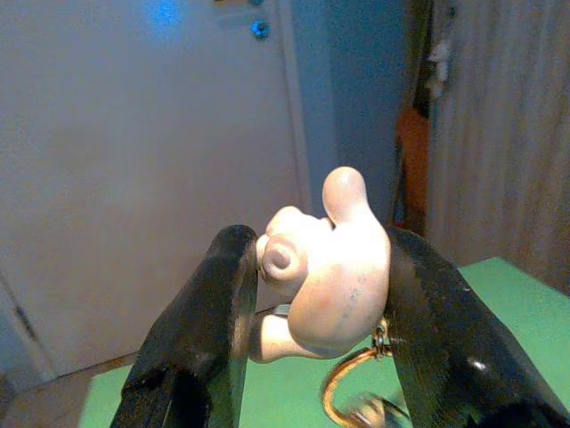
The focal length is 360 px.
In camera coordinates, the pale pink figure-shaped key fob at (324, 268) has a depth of 8.0 cm.
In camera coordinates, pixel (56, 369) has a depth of 98.6 cm.
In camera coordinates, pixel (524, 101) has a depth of 61.7 cm.
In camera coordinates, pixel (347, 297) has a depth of 7.9 cm.
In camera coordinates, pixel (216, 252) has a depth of 8.3 cm.
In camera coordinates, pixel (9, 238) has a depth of 85.4 cm.
